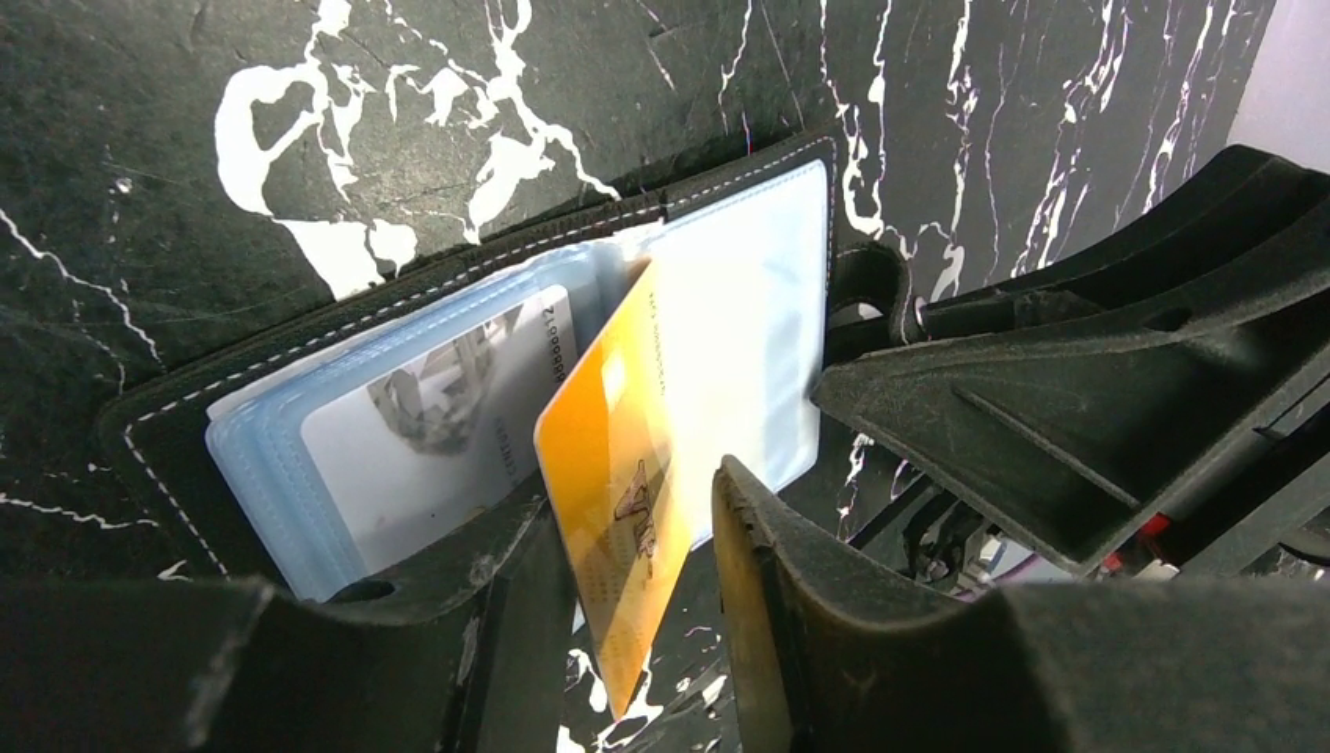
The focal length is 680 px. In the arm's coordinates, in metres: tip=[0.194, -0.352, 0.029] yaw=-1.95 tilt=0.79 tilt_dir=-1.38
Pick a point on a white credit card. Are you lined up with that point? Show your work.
White credit card: at (417, 443)
Spot straight below the gripper: (642, 463)
Error right in the picture ~ -0.046 m
Error up in the picture ~ 0.024 m
Picture right, in the arm's axes = (cos(yaw), sin(yaw)) = (cos(-1.95), sin(-1.95)) = (-0.370, -0.929)
Picture up, in the arm's axes = (-sin(yaw), cos(yaw)) = (0.929, -0.370)
Move = error right * picture right + error up * picture up = -0.046 * (-0.370, -0.929) + 0.024 * (0.929, -0.370) = (0.039, 0.034) m
Target = tip + move = (0.194, -0.352) + (0.039, 0.034) = (0.233, -0.318) m
Distance to move = sqrt(0.039**2 + 0.034**2) = 0.052 m
Lined up (within 0.02 m)? 0.052 >= 0.02, so no
